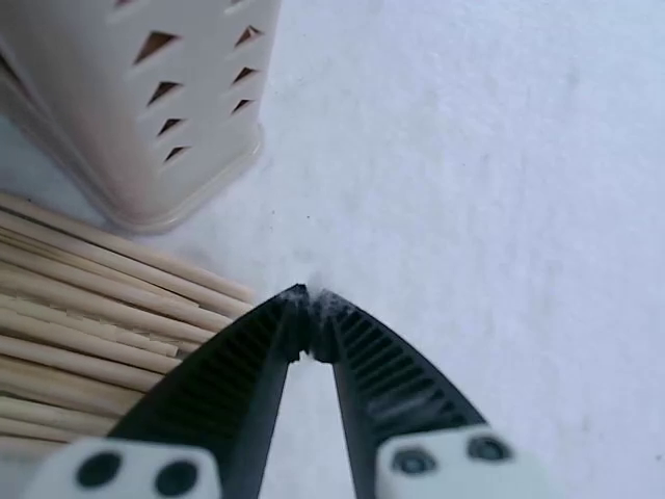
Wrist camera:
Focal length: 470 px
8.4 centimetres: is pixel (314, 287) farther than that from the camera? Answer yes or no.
Yes

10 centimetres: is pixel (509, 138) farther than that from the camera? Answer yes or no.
Yes

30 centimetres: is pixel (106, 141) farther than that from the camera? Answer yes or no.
No

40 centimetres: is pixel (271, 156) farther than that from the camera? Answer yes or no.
No

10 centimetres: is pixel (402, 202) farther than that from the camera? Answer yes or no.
Yes

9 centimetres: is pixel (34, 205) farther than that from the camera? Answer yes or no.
Yes

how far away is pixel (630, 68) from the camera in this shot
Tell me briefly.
Its depth is about 27.7 centimetres.

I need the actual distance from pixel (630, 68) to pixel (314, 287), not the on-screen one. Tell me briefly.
Approximately 23.5 centimetres.

